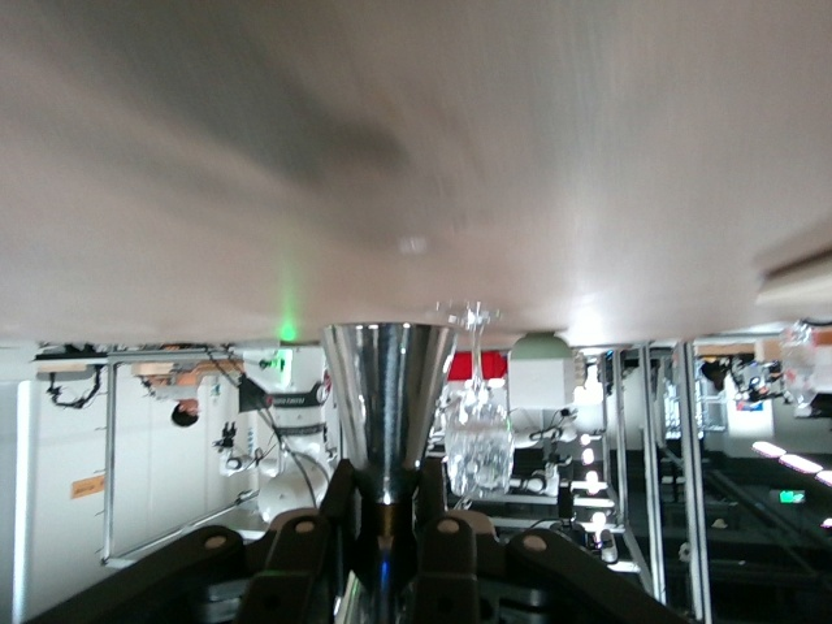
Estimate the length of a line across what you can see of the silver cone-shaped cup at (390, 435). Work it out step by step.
Real span ≈ 4.8 cm
Edge pixels: (390, 324), (390, 503)
Span in pixels = 503 - 324 = 179 px
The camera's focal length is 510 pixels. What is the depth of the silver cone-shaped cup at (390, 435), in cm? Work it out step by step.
Distance from the camera = focal length · real span / span in pixels = 510 · 4.8 / 179 = 13.7 cm
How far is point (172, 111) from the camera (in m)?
0.103
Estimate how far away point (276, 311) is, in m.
0.484
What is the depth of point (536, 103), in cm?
10.4
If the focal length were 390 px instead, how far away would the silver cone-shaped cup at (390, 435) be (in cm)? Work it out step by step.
Distance from the camera = focal length · real span / span in pixels = 390 · 4.8 / 179 = 10.5 cm
